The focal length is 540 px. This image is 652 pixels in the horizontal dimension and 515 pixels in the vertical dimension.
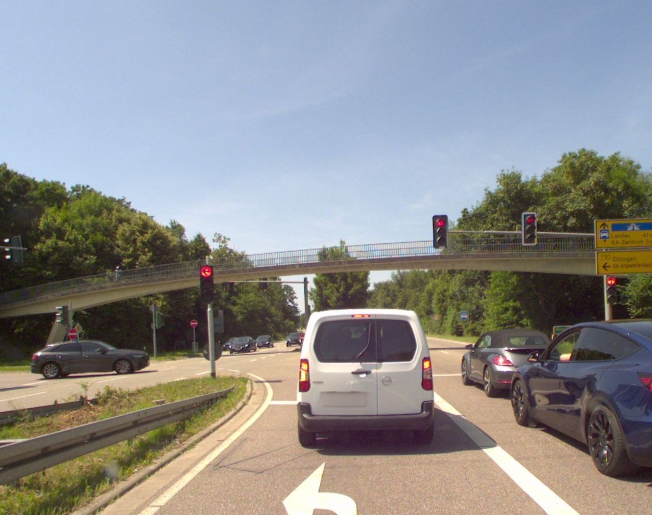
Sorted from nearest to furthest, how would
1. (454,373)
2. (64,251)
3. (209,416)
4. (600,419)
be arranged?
(600,419), (209,416), (454,373), (64,251)

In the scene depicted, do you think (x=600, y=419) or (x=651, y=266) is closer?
(x=600, y=419)

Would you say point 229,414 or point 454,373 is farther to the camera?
point 454,373

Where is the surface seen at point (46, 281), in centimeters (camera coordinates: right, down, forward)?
(-2622, 245, 5276)

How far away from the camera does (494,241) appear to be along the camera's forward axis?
37.7 meters

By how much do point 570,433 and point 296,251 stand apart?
3360 cm

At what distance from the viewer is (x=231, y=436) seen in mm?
7631

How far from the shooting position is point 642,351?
498 centimetres

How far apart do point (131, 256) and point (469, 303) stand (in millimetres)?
36732

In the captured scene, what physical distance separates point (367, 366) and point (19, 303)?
163ft

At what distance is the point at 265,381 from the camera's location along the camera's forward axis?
53.6 feet

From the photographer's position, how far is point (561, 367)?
6.56 meters

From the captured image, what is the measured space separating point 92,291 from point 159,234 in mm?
17462

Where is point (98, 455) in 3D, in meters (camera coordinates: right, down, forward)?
(-2.62, 2.28, 6.17)

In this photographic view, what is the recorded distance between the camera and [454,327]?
212ft

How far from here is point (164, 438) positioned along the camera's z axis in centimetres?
721

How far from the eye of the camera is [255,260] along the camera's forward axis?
4357cm

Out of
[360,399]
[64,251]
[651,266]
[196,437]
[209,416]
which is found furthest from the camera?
[64,251]

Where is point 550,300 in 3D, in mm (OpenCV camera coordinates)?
(17621, 3309, 40854)

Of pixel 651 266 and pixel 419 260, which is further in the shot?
pixel 419 260

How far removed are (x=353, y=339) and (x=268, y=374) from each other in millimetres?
11636

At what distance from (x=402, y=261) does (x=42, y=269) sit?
118 ft

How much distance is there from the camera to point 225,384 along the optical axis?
46.7 feet
